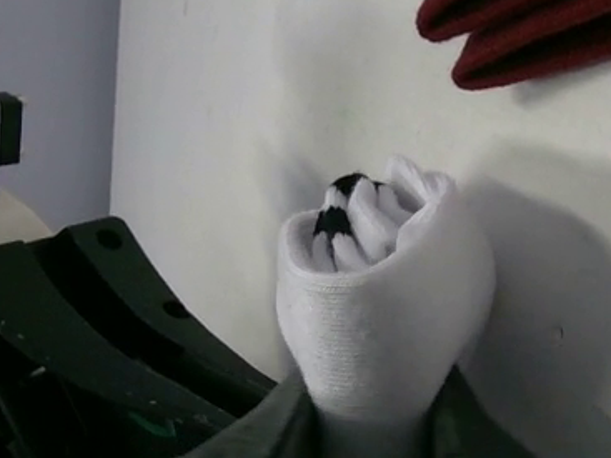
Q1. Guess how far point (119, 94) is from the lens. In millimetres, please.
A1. Its depth is about 602 millimetres.

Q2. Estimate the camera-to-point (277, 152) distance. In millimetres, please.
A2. Around 262 millimetres.

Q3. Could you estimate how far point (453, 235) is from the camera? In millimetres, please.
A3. About 117 millimetres.

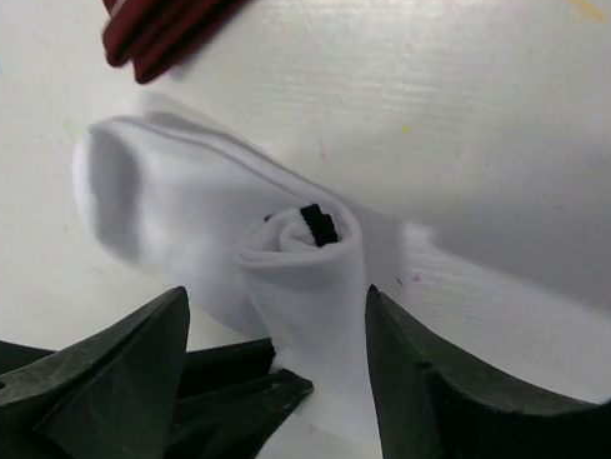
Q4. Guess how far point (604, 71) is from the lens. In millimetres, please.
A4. Its depth is about 125 millimetres.

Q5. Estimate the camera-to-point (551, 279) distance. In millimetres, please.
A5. Around 151 millimetres.

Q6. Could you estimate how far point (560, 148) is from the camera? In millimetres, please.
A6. About 136 millimetres.

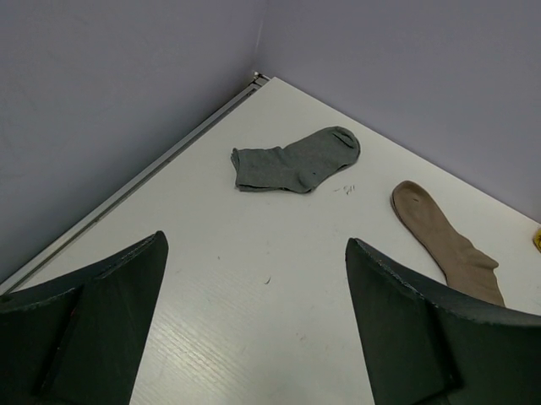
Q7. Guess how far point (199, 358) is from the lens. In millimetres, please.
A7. Its depth is about 356 millimetres.

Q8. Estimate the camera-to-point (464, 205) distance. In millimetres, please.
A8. Around 576 millimetres.

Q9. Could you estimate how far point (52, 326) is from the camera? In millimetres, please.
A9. About 72 millimetres.

